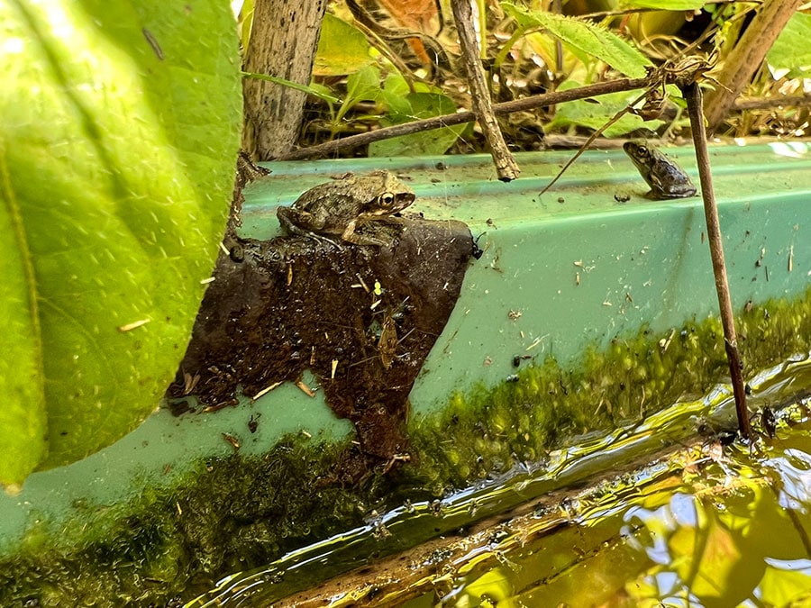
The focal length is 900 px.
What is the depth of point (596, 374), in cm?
25.9
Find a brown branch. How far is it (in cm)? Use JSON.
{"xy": [468, 116], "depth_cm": 25.0}
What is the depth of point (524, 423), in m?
0.248
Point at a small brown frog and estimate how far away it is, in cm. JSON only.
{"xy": [346, 207], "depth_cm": 20.6}
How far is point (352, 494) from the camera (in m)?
0.231
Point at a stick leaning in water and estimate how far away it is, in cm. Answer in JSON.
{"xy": [717, 252], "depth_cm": 24.3}
